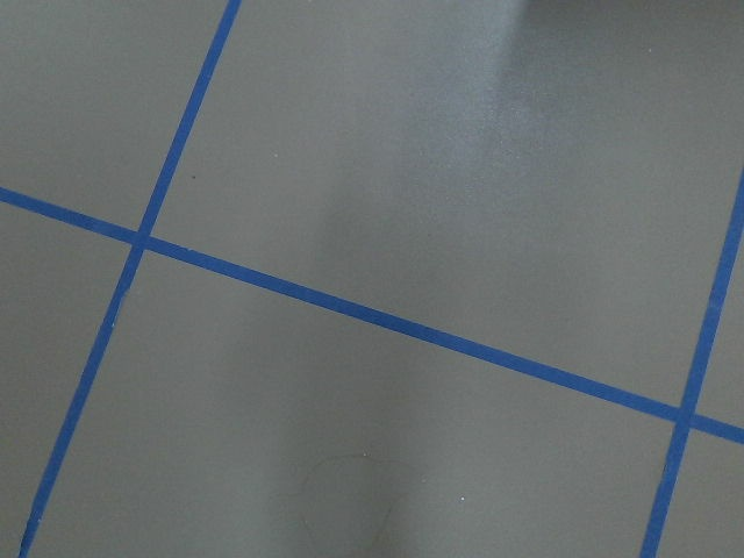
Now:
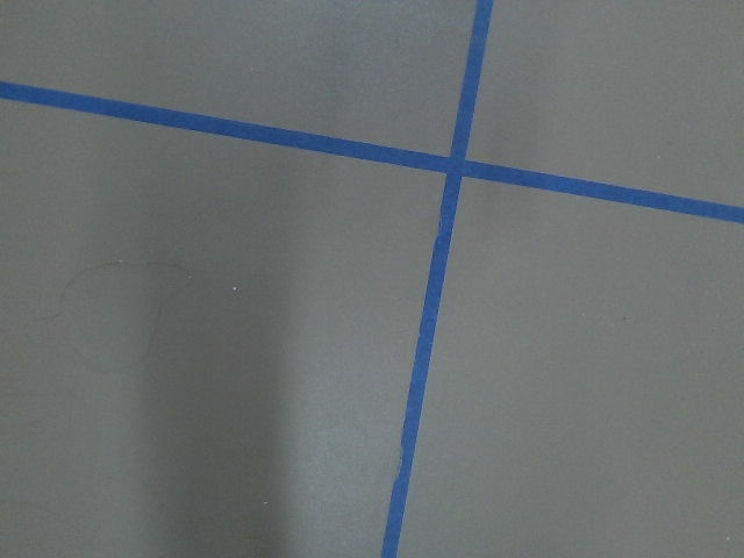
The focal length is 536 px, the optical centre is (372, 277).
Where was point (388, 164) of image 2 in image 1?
[620, 406]
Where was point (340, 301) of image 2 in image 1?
[559, 529]
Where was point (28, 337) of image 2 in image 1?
[268, 510]
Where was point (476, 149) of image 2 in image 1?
[706, 404]
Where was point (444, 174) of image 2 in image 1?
[673, 423]
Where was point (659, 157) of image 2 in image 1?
out of view
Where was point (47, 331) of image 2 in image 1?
[286, 508]
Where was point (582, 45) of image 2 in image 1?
out of view
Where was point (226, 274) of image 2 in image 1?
[455, 484]
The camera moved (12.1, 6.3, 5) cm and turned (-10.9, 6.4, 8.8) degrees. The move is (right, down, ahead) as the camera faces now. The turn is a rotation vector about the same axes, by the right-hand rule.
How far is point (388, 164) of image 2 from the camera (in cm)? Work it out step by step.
Match in image 1: (620, 406)
Lens distortion: small
With the camera's turn undone = (620, 406) rotated by (10.9, -6.4, -8.8) degrees = (555, 266)
Shift in x = 555 - 388 = 167 px
Pixels from centre = 555 - 372 = 183 px
Depth = (focal length * move right - pixels from centre * move ahead) / shift = (536 * 12.1 - 183 * 5) / 167 = (6485.6 - 915) / 167 = 5570.6 / 167 = 33.4 cm
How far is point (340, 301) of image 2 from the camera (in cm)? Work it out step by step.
Match in image 1: (559, 529)
Lens distortion: small
With the camera's turn undone = (559, 529) rotated by (10.9, -6.4, -8.8) degrees = (510, 384)
Shift in x = 510 - 340 = 170 px
Pixels from centre = 510 - 372 = 138 px
Depth = (focal length * move right - pixels from centre * move ahead) / shift = (536 * 12.1 - 138 * 5) / 170 = (6485.6 - 690) / 170 = 5795.6 / 170 = 34.1 cm
